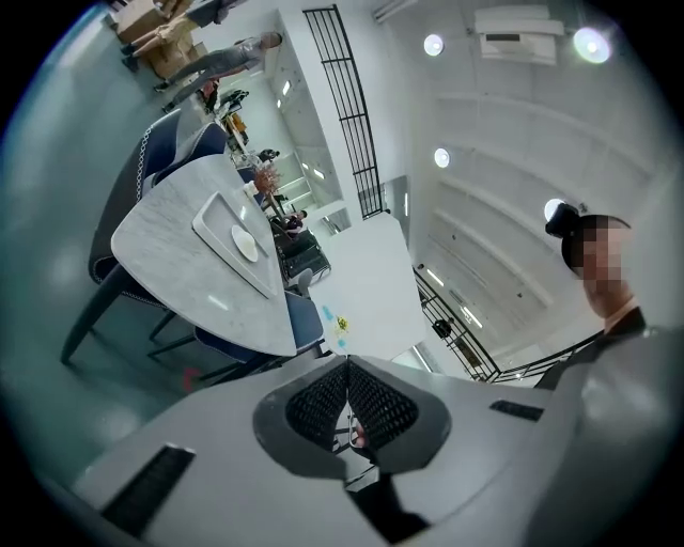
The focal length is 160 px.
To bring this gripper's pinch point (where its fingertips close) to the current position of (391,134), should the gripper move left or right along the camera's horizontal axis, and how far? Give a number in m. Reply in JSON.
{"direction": "right", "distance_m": 1.254}

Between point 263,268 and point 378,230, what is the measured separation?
429.6 cm

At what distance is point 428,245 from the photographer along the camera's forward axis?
622.4 centimetres

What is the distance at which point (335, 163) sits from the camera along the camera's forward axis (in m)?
3.639

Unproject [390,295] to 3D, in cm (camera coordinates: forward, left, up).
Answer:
(331.5, -95.7, -43.3)

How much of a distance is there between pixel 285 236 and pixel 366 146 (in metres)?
3.322

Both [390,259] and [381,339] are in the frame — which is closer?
[381,339]

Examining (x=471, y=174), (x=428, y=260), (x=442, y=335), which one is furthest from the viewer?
(x=428, y=260)

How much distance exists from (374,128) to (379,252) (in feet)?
10.802

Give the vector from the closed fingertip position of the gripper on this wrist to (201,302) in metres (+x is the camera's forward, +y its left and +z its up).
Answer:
(0.140, 0.285, -0.001)

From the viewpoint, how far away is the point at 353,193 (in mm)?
4361

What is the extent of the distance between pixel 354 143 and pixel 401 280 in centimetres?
361.2

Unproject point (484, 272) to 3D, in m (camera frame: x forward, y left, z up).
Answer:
(4.271, -4.500, 0.063)

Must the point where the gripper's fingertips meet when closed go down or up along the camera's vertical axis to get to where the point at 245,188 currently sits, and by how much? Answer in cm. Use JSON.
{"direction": "up", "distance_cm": 58.9}

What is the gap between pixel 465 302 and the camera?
5299 mm

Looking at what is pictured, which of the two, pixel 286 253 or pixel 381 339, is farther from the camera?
pixel 286 253

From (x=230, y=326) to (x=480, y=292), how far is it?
21.729 ft

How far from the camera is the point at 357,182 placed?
13.879ft

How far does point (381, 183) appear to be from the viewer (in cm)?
445.1

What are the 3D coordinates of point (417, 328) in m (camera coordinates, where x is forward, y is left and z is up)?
(2.886, -1.392, -1.037)

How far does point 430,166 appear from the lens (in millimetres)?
4148

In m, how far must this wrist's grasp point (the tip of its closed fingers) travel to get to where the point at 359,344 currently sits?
3.054

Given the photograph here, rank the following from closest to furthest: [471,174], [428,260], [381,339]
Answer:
[381,339]
[471,174]
[428,260]

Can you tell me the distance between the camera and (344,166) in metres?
3.745

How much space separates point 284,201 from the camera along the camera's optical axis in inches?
225.98

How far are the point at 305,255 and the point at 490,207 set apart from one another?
16.790 ft
